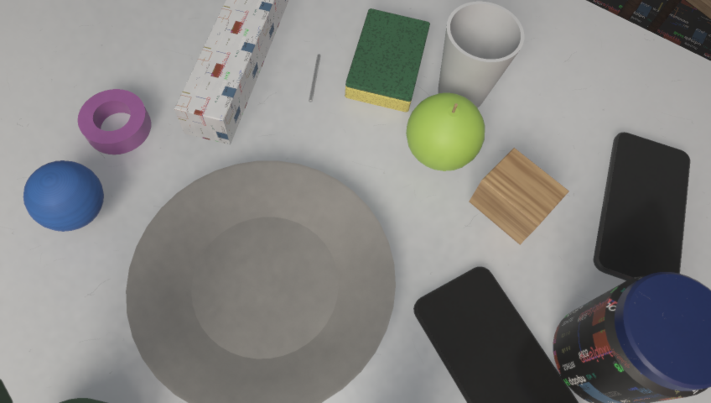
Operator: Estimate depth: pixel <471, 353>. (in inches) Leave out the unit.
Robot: 16.5
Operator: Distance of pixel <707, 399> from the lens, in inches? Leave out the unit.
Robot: 16.7
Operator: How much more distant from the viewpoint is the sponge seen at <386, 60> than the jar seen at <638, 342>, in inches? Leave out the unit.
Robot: 7.4
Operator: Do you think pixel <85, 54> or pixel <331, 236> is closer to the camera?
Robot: pixel <331, 236>
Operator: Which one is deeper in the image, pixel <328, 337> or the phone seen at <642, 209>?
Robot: phone seen at <642, 209>
